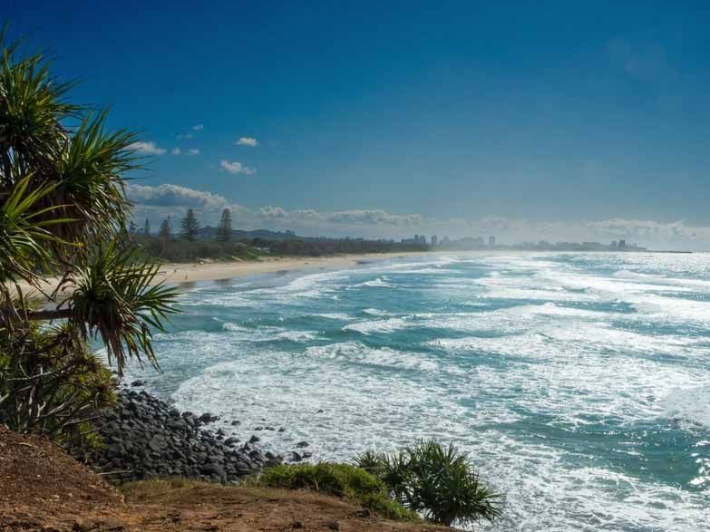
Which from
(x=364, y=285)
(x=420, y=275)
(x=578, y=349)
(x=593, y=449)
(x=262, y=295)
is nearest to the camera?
(x=593, y=449)

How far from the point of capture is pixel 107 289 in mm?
5341

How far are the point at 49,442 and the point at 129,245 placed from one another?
257 cm

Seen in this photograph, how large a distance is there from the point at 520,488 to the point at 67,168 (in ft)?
29.5

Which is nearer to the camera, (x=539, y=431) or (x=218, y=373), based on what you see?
(x=539, y=431)

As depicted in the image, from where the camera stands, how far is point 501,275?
6447 centimetres

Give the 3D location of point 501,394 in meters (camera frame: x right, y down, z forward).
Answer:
(4.27, 3.75, 15.57)

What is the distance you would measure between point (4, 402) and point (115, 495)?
2620 mm

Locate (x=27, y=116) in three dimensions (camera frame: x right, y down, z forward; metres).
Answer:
(-3.90, -1.78, 6.09)

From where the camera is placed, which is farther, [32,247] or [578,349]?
[578,349]

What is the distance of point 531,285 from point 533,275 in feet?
47.9

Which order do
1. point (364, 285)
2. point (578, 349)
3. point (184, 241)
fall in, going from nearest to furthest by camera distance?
point (578, 349)
point (364, 285)
point (184, 241)

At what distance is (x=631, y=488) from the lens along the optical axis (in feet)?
32.8

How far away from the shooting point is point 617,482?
1026 centimetres

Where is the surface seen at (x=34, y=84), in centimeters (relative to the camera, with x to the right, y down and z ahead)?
(-388, -219, 618)

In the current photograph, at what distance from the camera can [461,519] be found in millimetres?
7870

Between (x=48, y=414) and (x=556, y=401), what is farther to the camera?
(x=556, y=401)

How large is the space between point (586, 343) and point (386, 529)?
810 inches

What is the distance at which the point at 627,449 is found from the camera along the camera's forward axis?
38.8 feet

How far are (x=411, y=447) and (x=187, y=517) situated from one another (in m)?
6.69

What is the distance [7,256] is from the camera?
14.2 ft

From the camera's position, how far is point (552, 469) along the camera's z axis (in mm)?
10623

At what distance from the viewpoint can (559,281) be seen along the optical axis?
56760 mm
